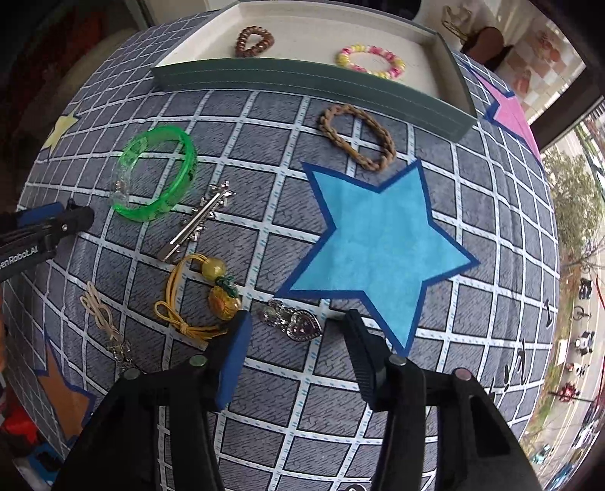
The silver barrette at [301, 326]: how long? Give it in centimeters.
3.3 centimeters.
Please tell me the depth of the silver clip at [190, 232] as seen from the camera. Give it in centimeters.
12.9 centimeters.
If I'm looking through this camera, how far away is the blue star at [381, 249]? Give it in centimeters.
13.3 centimeters.
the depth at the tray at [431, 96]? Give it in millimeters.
117 millimeters.
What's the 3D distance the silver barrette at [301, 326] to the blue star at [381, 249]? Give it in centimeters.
6.5 centimeters.
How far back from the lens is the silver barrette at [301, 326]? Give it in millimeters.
124 millimeters.
